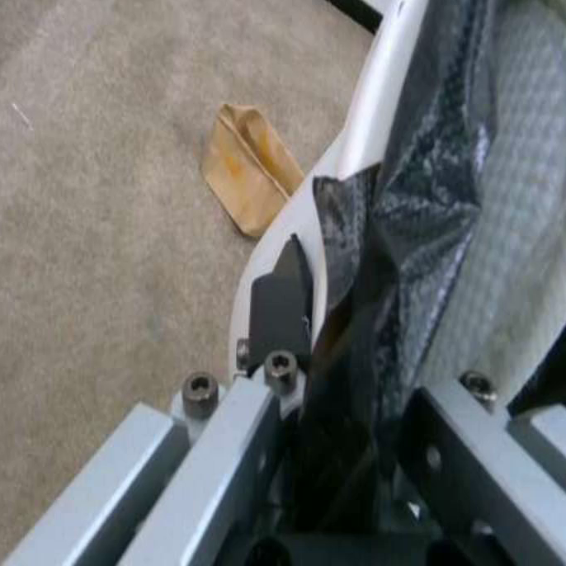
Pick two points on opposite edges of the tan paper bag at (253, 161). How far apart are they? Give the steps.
Real size ≈ 12.2 cm
Opposite edges: (212, 190), (281, 143)
Size in the image = sqrt((281 - 212)^2 + (190 - 143)^2) = 83 px
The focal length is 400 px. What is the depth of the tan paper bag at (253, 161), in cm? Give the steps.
Distance = focal length * real size / size in the image = 400 * 12.2 / 83 = 58.8 cm
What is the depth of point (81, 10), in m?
0.661
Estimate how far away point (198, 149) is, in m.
0.643
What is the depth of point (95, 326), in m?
0.446
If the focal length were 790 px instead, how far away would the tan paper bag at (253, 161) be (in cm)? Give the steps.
Distance = focal length * real size / size in the image = 790 * 12.2 / 83 = 116.1 cm
